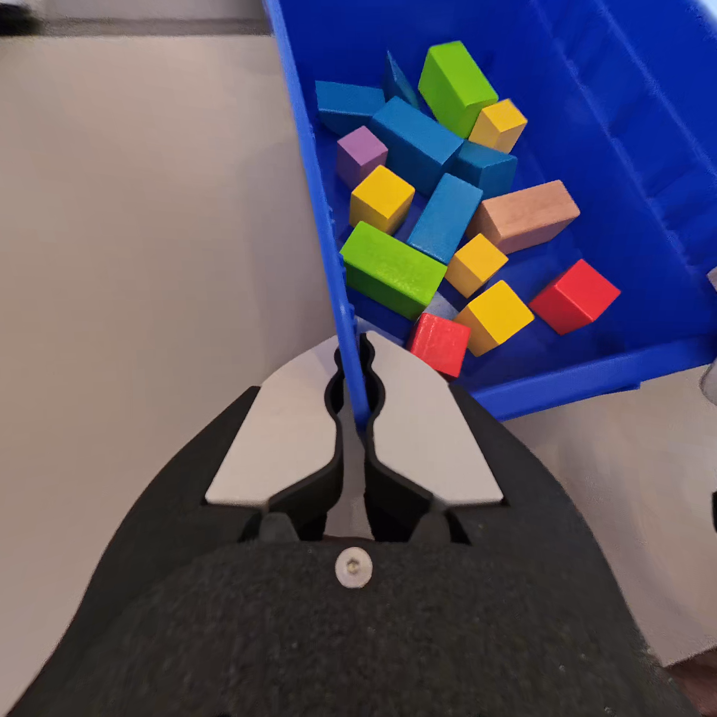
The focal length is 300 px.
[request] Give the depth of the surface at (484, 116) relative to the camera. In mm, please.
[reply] 220 mm.
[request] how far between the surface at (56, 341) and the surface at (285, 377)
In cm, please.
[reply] 20.5 cm.
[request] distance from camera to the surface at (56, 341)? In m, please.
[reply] 0.200 m.
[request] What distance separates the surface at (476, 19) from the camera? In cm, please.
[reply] 22.6 cm.
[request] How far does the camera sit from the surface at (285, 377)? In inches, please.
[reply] 3.9 in.
